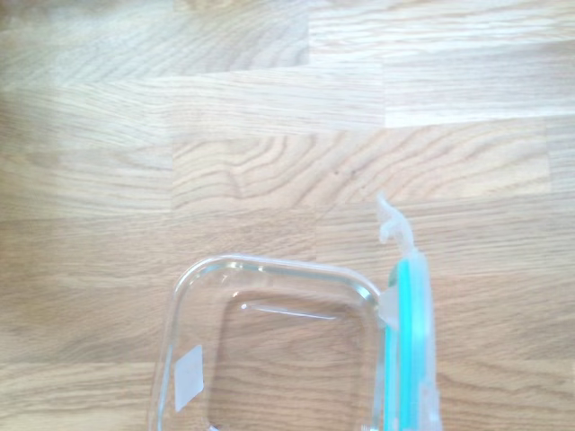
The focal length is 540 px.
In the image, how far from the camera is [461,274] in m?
0.339

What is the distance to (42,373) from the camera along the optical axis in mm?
368

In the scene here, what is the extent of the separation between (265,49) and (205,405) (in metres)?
0.246

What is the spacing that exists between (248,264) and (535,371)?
188 millimetres

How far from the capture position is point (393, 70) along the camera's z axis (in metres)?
0.370

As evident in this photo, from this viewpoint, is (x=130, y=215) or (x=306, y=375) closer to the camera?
(x=306, y=375)

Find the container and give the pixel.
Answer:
(270, 351)

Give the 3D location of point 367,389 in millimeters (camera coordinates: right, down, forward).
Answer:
(44, 105, 334)

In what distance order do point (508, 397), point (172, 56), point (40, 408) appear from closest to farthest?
point (508, 397) < point (40, 408) < point (172, 56)

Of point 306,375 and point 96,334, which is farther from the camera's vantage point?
point 96,334

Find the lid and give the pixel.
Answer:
(409, 360)

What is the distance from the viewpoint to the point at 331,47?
379mm

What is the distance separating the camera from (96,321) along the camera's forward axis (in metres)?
0.369

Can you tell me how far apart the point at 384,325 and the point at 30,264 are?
0.248 m

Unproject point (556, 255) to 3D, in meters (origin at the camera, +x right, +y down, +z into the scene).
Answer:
(0.160, 0.023, 0.332)

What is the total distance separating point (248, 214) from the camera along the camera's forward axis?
0.367 metres

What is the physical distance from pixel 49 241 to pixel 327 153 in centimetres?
20.5

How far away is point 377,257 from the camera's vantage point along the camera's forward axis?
34.8cm

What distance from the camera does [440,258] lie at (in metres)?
0.342
